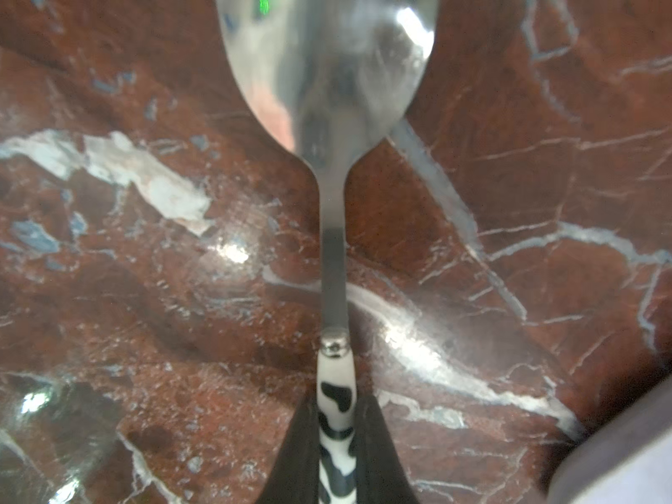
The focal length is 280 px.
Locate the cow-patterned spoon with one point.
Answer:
(328, 66)

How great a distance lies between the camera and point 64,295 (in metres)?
0.082

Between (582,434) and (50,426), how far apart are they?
7.46 inches

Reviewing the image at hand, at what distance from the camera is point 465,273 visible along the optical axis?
78 mm

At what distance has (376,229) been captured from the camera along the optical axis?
7.3 cm

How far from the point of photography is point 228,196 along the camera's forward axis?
0.232 ft

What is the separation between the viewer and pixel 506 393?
93 mm

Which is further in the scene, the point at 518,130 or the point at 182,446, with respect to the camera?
the point at 182,446

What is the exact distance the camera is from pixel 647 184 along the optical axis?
0.224 feet

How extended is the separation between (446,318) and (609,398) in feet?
0.215

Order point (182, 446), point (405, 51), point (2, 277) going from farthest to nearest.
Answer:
1. point (182, 446)
2. point (2, 277)
3. point (405, 51)

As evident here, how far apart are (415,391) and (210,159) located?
0.291 feet

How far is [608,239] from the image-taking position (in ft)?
0.241

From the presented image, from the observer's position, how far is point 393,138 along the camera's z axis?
65 mm

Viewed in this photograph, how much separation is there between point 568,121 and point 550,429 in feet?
0.314

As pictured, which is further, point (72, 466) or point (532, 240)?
point (72, 466)

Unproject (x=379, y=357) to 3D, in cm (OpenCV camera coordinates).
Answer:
(1.4, 3.1, 8.8)

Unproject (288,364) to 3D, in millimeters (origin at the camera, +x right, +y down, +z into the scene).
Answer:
(-15, 33, 90)
